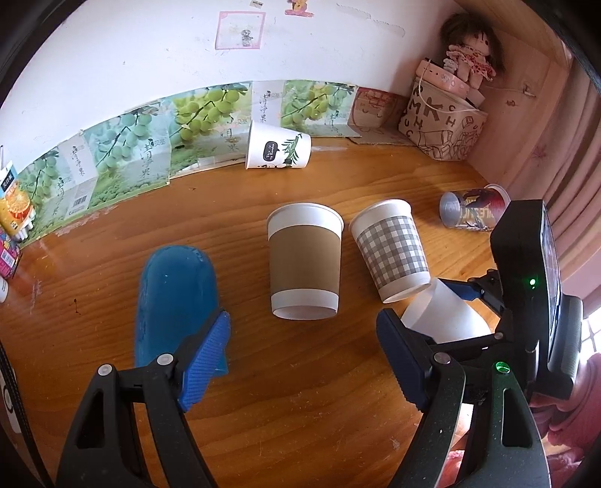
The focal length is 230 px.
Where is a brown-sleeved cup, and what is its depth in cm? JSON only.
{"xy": [305, 259], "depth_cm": 17.0}
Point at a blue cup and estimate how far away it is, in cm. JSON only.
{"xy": [176, 296], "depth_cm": 14.2}
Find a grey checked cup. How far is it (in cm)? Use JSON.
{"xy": [392, 251], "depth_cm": 19.0}
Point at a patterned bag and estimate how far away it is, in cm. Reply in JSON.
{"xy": [443, 124], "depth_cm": 36.8}
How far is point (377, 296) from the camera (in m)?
0.223
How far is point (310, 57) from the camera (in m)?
0.295
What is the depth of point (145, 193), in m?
0.265
